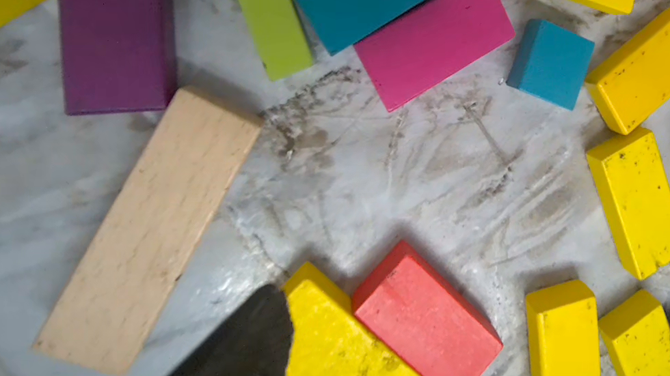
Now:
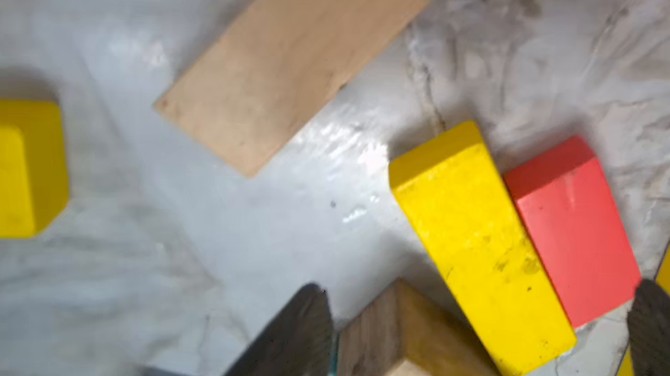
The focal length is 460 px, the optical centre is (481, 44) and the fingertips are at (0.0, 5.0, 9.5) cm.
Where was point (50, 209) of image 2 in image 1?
out of view
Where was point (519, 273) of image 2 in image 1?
[383, 372]
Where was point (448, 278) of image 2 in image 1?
out of view
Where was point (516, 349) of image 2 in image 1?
out of view
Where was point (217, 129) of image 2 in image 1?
[85, 348]
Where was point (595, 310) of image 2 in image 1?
out of view
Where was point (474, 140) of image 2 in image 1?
[304, 277]
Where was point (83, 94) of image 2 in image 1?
out of view
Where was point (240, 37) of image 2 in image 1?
[87, 271]
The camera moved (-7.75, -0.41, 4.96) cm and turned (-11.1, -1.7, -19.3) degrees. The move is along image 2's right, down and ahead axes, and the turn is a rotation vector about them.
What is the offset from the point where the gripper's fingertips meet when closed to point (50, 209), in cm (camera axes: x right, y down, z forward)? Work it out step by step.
In image 1: out of view, so can't triangulate
Depth ≈ 11.8 cm
Right of the camera ≈ -11.1 cm
Down from the camera ≈ 4.0 cm
Offset = (right, down, depth) - fingertips = (-11.1, 4.0, 11.8) - (0.0, 5.0, 9.5) = (-11.1, -1.0, 2.3) cm
Between the fingers? no
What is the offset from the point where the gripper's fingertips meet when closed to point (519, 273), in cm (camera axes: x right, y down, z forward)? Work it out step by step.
In image 1: (383, 372)
Lens distortion: small
With the camera's turn undone = (383, 372) rotated by (11.1, 1.7, 19.3) degrees = (328, 211)
Shift in x = 328 - 519 = -191 px
Pixels from centre = 328 - 481 = -153 px
Depth = (focal length × move right - pixels from centre × move ahead) / shift = (460 × (-7.75) - (-153) × 4.96) / (-191) = (-3565 - (-758.88)) / (-191) = -2806.12 / (-191) = 14.7 cm
Right of the camera ≈ 1.2 cm
Down from the camera ≈ 6.8 cm
Offset = (right, down, depth) - fingertips = (1.2, 6.8, 14.7) - (0.0, 5.0, 9.5) = (1.2, 1.8, 5.2) cm
Between the fingers? no
